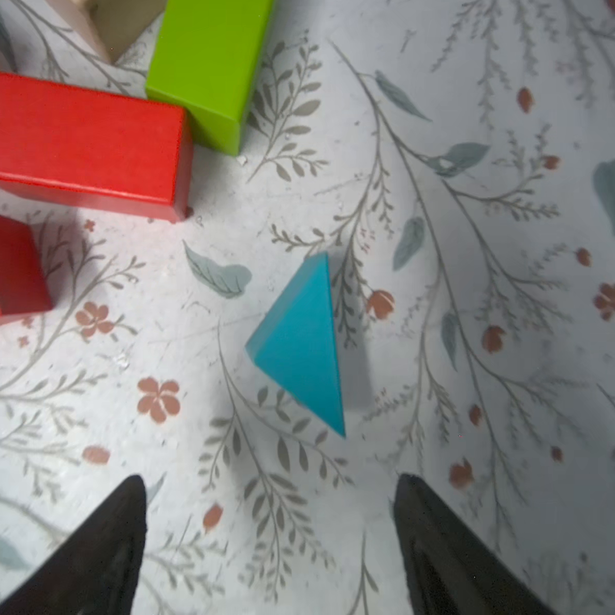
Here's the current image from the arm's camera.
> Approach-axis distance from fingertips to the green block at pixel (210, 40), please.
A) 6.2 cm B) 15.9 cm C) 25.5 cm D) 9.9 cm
A)
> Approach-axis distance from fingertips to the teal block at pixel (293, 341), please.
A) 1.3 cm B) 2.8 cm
B)
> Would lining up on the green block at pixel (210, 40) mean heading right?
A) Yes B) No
B)
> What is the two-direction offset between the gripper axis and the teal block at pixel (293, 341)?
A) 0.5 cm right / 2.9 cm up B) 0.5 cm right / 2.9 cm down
A)
